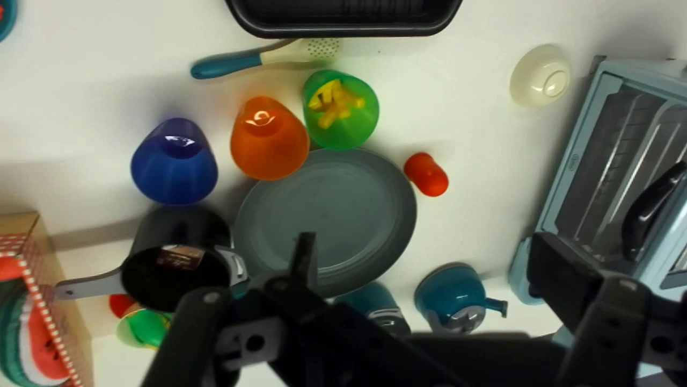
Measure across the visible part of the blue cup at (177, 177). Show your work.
Real size ≈ 8.1 cm
Edge pixels: (154, 129), (191, 204)
Size in pixels = √((191 − 154)² + (204 − 129)²) = 84 px
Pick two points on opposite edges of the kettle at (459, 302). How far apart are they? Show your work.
Real size ≈ 11.7 cm
Edge pixels: (435, 269), (477, 327)
Size in pixels = √((477 − 435)² + (327 − 269)²) = 72 px
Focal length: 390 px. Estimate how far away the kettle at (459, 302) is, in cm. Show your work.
Depth = focal length × real size ÷ size in pixels = 390 × 11.7 ÷ 72 = 63.4 cm
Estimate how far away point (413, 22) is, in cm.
43.0
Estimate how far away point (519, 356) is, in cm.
8.9
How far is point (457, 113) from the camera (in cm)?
52.5
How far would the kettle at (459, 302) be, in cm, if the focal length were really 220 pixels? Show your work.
Depth = focal length × real size ÷ size in pixels = 220 × 11.7 ÷ 72 = 35.8 cm
